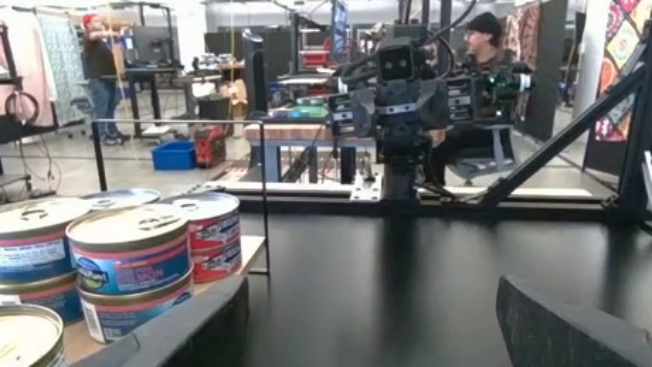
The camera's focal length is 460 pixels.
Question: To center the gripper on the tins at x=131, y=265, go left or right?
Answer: Left

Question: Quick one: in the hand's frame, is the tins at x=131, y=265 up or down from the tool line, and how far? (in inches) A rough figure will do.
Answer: Down by 3 inches

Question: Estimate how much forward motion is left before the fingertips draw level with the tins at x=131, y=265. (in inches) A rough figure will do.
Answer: Roughly 7 inches

